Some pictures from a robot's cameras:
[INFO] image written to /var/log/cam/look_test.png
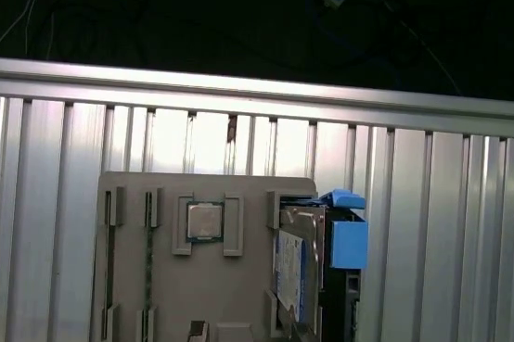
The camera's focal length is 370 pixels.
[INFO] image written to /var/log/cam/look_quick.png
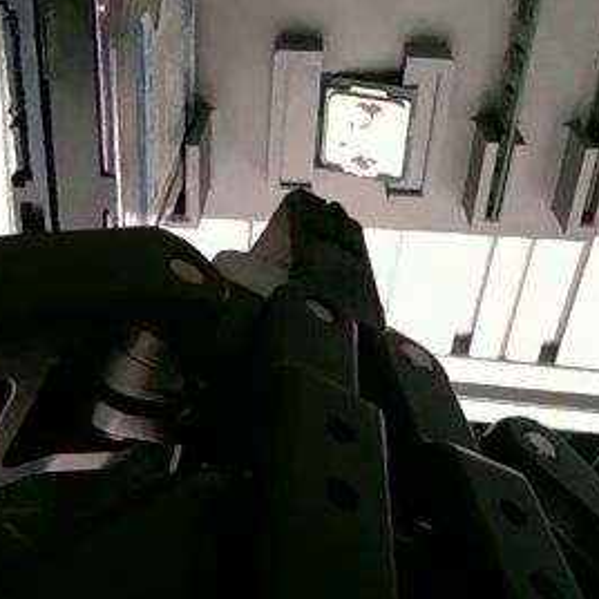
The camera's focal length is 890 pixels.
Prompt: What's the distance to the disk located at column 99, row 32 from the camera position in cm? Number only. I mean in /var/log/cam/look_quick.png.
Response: 18.2

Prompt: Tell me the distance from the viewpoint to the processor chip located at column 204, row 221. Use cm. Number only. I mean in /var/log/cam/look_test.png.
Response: 34.1

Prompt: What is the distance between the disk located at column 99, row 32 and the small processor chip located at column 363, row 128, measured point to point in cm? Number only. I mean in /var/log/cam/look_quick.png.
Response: 16.8

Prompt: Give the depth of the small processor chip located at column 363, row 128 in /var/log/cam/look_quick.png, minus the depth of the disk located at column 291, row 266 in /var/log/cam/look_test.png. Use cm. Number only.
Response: 6.1

